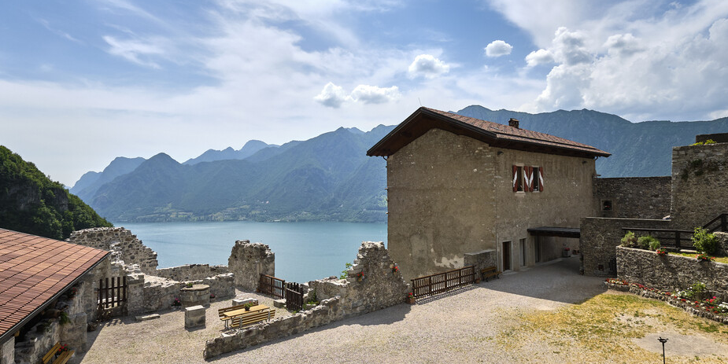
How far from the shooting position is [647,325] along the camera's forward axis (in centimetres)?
1122

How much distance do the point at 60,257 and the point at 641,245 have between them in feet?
68.7

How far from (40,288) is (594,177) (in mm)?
29838

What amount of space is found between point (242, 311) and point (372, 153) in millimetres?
14463

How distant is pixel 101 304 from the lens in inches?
541

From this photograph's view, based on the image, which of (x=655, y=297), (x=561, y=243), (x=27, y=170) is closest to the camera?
(x=655, y=297)

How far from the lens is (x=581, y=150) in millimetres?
23813

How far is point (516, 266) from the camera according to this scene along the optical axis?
20070mm

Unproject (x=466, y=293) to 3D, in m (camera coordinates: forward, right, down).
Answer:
(15.90, 4.34, 4.68)

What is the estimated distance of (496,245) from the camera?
18.8 m

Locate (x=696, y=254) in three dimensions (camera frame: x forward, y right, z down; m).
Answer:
(14.06, 12.83, 2.79)

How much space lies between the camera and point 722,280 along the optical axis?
38.9 ft

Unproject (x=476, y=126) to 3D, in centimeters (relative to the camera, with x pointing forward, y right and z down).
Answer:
(1951, 587, -289)

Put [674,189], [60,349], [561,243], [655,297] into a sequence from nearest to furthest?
[60,349] → [655,297] → [674,189] → [561,243]

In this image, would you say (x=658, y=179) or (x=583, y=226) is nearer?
(x=583, y=226)

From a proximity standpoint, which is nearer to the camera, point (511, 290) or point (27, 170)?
point (511, 290)

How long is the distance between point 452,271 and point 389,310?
396 cm

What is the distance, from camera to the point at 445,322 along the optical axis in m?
12.3

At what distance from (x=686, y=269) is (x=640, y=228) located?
13.3 ft

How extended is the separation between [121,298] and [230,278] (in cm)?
405

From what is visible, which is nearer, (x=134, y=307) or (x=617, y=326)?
(x=617, y=326)

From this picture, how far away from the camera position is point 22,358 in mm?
7930

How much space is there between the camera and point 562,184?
2347 centimetres
